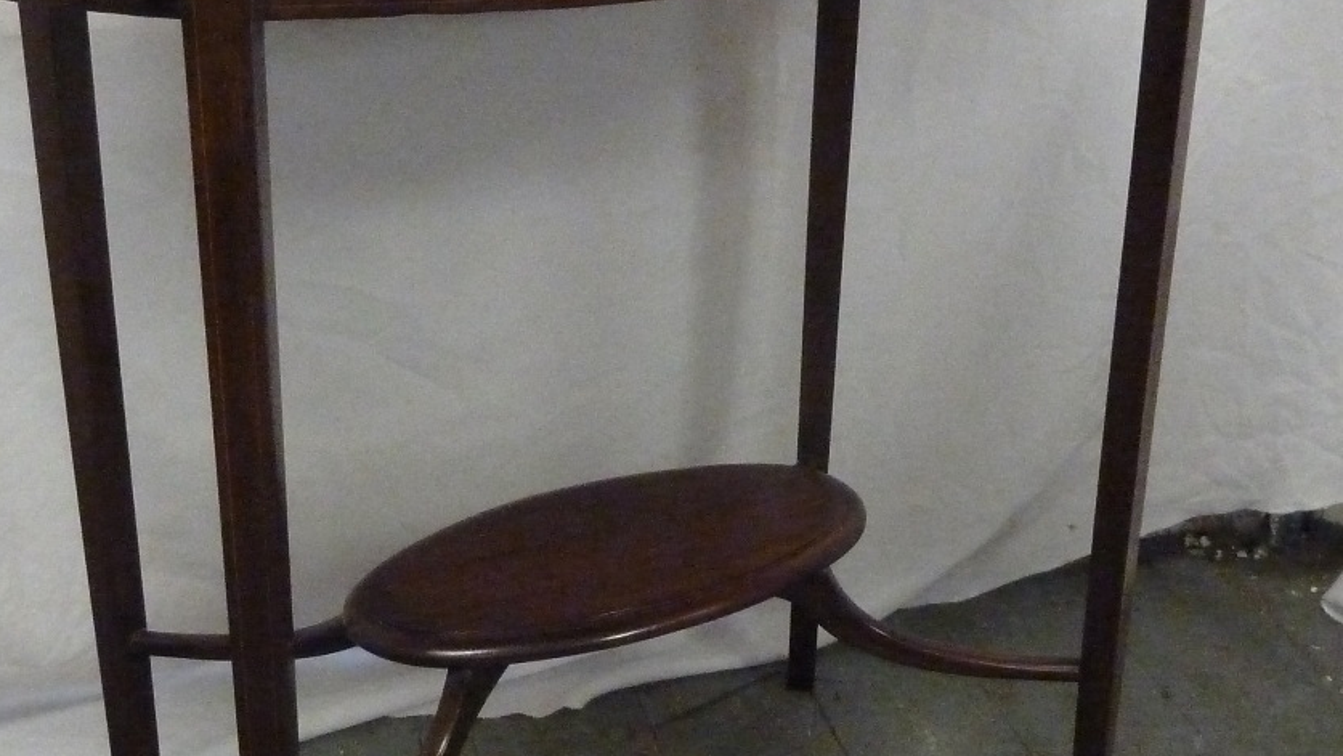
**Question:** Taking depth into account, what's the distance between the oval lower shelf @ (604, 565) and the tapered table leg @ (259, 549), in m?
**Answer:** 0.37 m.

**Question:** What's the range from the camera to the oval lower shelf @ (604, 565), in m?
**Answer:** 1.68 m.

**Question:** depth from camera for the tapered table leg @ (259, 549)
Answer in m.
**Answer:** 1.36 m.

